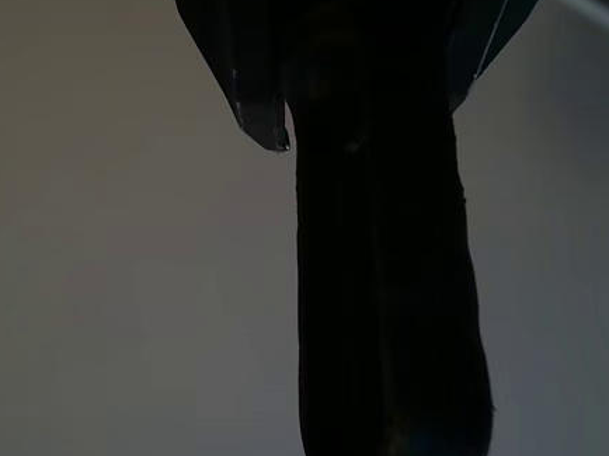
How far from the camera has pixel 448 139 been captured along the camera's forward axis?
0.209 ft

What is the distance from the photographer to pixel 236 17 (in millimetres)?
67

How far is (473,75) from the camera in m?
0.078

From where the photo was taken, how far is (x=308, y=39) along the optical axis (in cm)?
6.5

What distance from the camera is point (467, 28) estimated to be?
7.1 centimetres

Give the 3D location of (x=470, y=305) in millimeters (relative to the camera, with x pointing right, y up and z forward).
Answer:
(18, -8, 61)

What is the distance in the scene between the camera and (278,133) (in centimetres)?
8.8

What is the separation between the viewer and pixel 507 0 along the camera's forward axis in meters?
0.069

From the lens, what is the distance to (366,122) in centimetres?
6.1

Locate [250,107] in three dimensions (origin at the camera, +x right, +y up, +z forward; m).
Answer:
(-0.008, 0.017, 0.081)

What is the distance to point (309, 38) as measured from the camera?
0.212 feet

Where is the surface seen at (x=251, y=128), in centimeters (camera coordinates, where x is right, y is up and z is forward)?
(-0.8, 1.5, 8.7)
